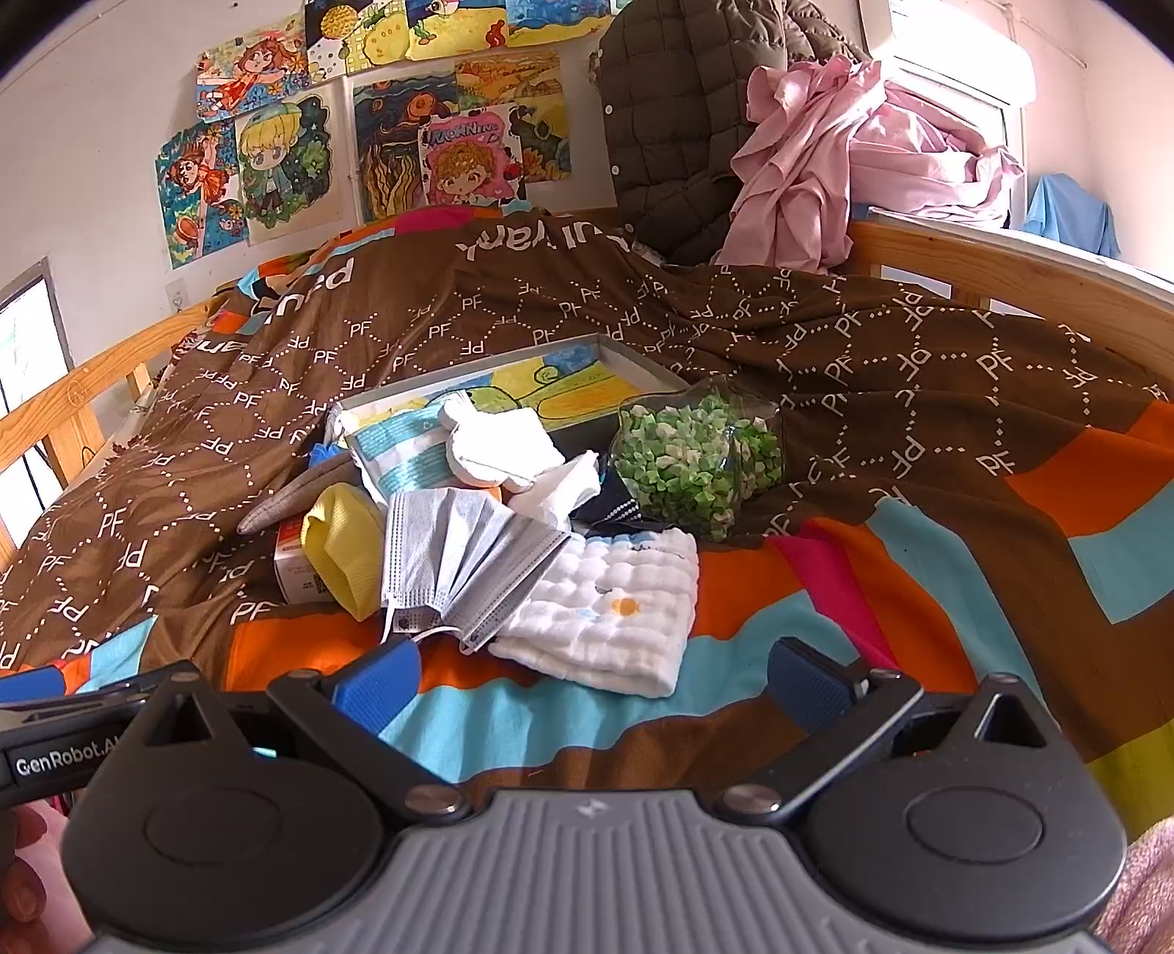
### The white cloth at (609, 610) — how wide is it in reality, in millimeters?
89 mm

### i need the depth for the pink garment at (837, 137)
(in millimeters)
563 mm

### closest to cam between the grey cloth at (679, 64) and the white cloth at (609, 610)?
the white cloth

